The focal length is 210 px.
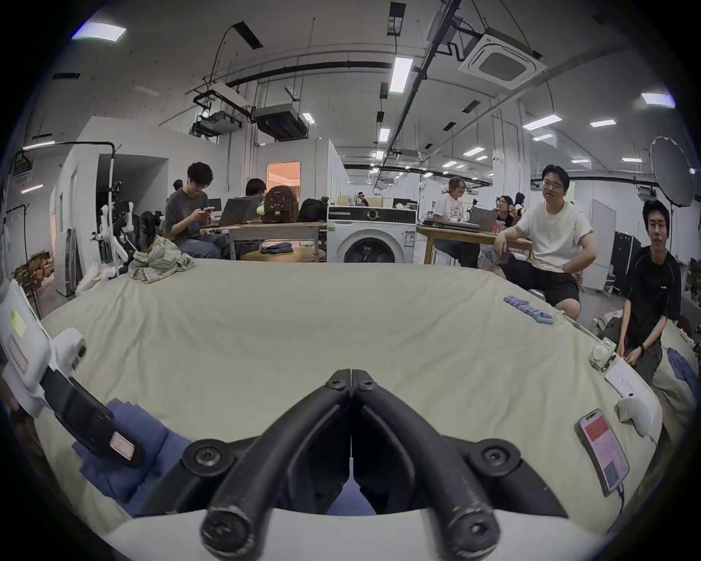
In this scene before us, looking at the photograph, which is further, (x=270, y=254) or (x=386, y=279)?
(x=270, y=254)

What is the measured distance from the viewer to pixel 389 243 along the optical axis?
1325mm

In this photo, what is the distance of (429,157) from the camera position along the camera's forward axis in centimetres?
669.2

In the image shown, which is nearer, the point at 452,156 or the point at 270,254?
the point at 270,254

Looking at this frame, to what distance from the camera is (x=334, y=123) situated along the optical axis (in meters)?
5.996

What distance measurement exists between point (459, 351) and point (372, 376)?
0.578ft

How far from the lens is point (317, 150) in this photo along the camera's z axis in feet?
17.548

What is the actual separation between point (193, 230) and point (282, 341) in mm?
1674

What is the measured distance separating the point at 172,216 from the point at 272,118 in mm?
4376

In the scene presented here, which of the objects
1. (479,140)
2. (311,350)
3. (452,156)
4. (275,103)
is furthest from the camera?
(452,156)

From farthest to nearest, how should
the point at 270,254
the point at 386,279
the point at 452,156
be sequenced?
the point at 452,156
the point at 270,254
the point at 386,279

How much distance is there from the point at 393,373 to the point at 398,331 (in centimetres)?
12.4

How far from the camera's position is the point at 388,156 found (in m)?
6.789

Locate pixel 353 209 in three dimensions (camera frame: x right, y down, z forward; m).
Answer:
(0.019, -0.452, 1.268)

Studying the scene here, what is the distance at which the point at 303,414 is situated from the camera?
0.219 feet

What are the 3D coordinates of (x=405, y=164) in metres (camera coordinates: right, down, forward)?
(2.113, -4.417, 6.936)

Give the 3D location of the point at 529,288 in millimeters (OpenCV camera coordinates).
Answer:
(1190, 51, 1038)

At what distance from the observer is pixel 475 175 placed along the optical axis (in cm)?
613.1

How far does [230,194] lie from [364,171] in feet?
15.220

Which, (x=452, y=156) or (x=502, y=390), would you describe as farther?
(x=452, y=156)

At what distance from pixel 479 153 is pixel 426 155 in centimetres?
211.3

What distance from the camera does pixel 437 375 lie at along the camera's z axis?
0.940 feet

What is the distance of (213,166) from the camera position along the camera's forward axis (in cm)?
442.9
